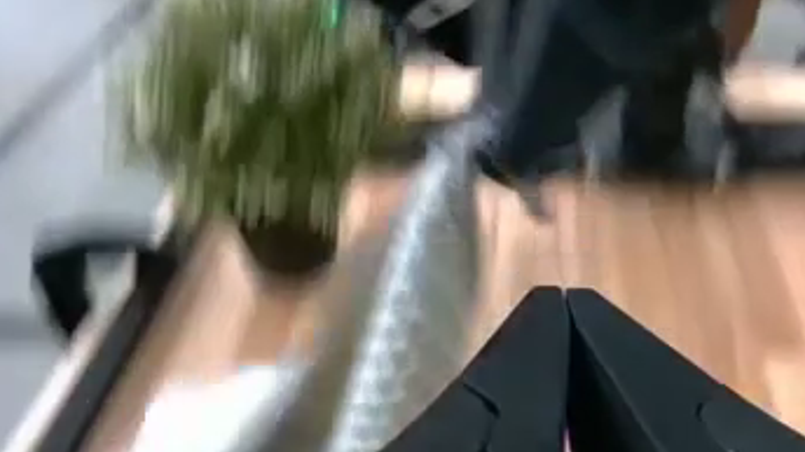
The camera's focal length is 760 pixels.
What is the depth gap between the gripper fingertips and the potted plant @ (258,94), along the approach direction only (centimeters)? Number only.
32.2
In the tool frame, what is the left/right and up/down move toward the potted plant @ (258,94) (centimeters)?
15.0 to the left, 3.7 down
